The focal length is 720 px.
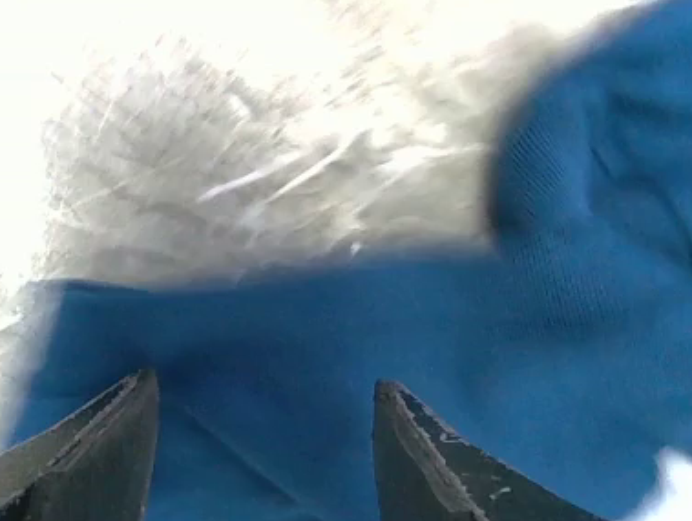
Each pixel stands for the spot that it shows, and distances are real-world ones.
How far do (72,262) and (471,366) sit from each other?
9.7 cm

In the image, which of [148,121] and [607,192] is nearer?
[148,121]

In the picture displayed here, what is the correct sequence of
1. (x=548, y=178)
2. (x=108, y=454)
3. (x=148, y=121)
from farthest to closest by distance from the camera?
1. (x=548, y=178)
2. (x=148, y=121)
3. (x=108, y=454)

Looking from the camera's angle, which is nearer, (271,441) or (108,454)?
(108,454)

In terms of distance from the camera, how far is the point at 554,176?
0.171 metres

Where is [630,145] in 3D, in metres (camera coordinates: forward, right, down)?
(0.175, 0.067, -0.027)

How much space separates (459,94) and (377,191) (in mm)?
29

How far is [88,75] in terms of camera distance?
0.145 metres

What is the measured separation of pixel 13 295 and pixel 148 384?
3.9cm

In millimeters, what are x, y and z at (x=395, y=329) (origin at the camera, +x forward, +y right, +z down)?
(171, 12, 17)

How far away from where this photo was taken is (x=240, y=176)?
0.522ft

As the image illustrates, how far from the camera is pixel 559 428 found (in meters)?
0.184

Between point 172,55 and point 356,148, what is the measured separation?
0.045 meters

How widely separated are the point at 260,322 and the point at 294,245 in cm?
2.0

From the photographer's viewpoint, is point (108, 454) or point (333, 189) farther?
point (333, 189)

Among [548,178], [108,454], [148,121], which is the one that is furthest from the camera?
[548,178]

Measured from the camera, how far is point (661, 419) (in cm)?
19.1

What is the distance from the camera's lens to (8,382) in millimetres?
157

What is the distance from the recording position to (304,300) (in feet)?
0.544

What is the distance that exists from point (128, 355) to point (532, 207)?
0.328ft

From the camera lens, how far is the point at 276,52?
0.154m

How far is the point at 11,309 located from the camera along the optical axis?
0.502 feet

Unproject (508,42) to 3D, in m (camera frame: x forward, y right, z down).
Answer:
(0.168, 0.036, -0.049)
